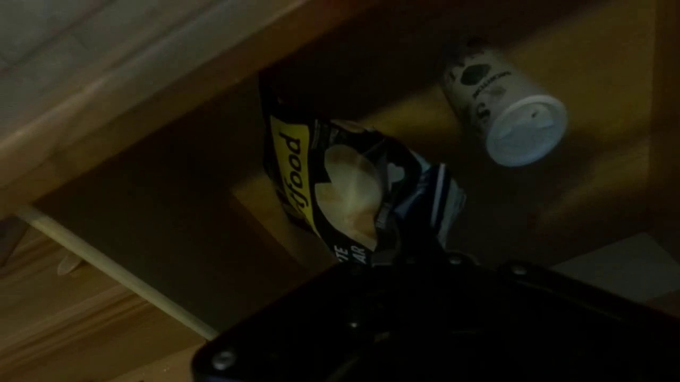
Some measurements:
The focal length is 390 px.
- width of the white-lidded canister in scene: 3.9 centimetres
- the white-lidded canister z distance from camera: 19.0 centimetres
